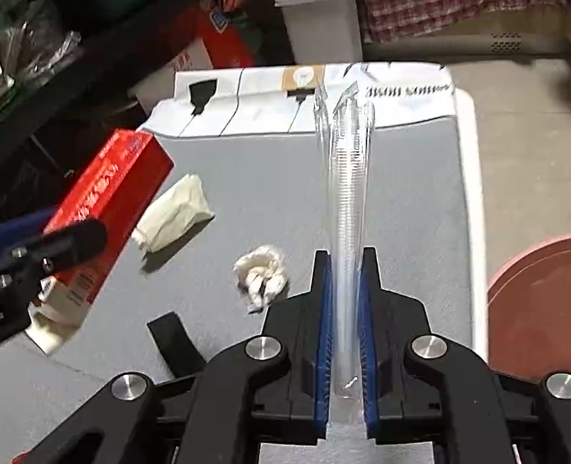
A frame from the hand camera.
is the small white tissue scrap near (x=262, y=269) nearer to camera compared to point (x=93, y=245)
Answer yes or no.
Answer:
No.
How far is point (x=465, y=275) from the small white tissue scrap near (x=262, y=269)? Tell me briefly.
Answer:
approx 6.2 inches
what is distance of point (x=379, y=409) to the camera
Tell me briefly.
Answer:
Looks like 2.9 inches.
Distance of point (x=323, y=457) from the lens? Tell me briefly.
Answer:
I'd estimate 9.6 inches.
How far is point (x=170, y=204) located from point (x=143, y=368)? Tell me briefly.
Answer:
I get 6.2 inches.
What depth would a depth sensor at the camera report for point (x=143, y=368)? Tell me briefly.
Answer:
That's 12.8 inches.
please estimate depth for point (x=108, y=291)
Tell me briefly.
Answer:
The camera is 15.6 inches from point (x=108, y=291).
